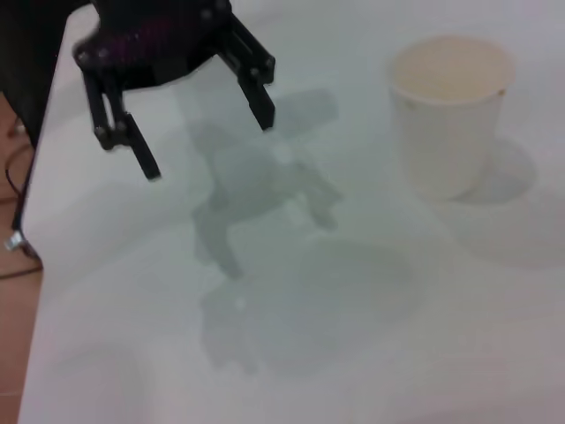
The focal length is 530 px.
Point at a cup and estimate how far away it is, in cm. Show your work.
Position in the image: (450, 79)
Endpoints: (415, 187), (463, 36)
Apparent size = √((463 − 415)² + (187 − 36)²) = 158 px
Physical size ≈ 10.3 cm
Distance = focal length × physical size / apparent size = 530 × 10.3 / 158 = 34.6 cm
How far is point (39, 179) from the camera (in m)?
0.447
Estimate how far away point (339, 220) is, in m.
0.372
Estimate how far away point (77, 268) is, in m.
0.372
